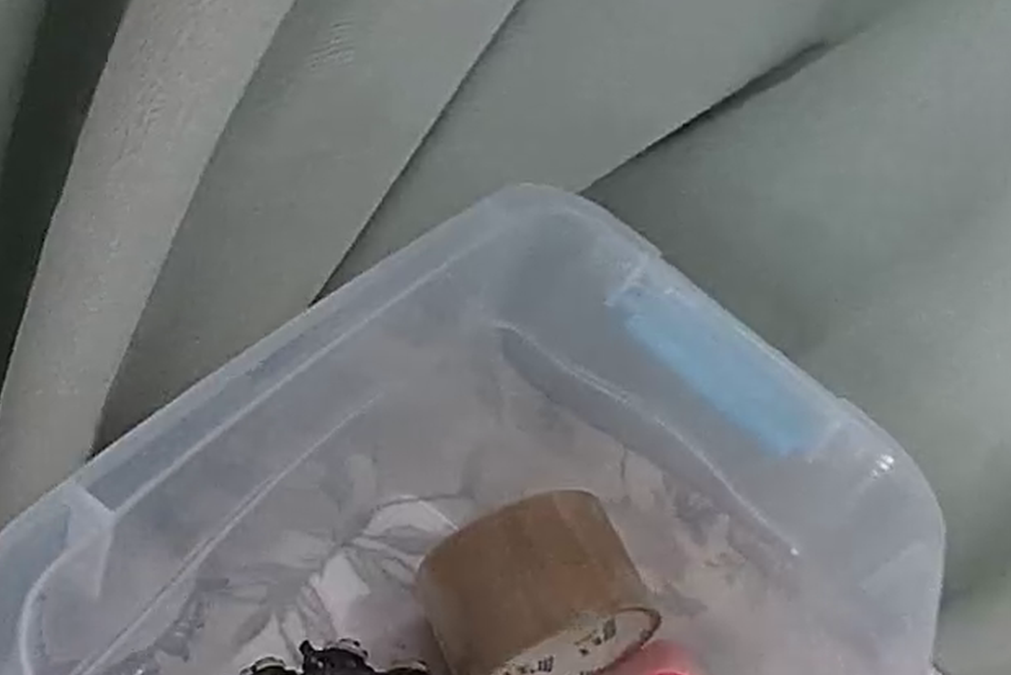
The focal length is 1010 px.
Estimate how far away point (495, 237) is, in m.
0.309
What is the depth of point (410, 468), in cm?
35.9
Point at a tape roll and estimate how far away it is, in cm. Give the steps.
Location: (533, 595)
Edges: (441, 648), (626, 551)
Apparent size = sqrt((626 - 441)**2 + (648 - 551)**2) = 209 px
Actual size ~ 6.9 cm
Depth = focal length * actual size / apparent size = 1010 * 6.9 / 209 = 33.3 cm
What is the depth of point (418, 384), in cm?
34.5
